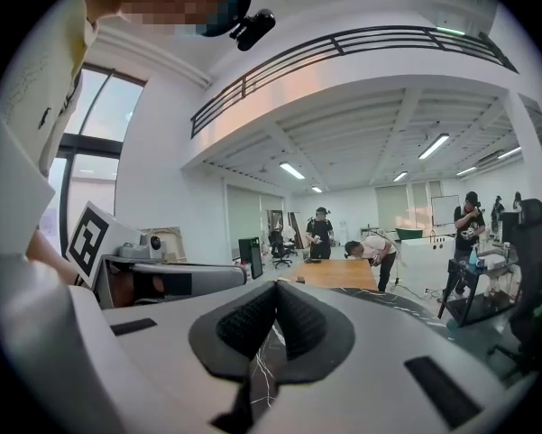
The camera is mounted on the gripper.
- the spot at (211,120) to the wooden desk at (341,272) straight line (metres): 3.30
- estimated depth of the spot at (368,196) (metres): 4.98
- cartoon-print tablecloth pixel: Not in frame
- depth reading for the spot at (310,152) (metres): 2.74
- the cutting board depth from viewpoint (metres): No cutting board in view
